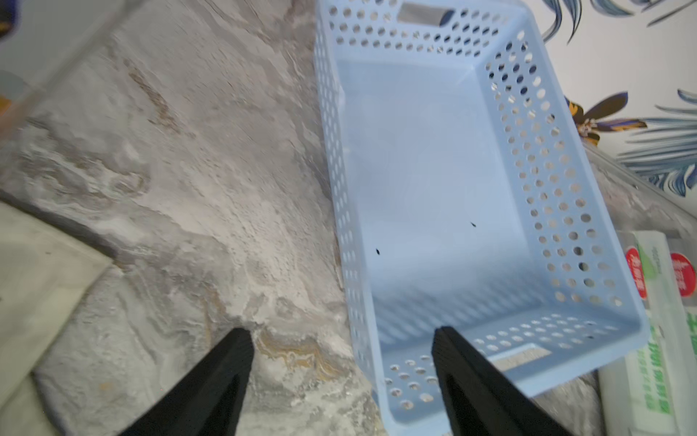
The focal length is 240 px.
Is the light-blue basket at column 480, row 246 inside 40 cm of the manipulator's finger tips? Answer yes or no. Yes.
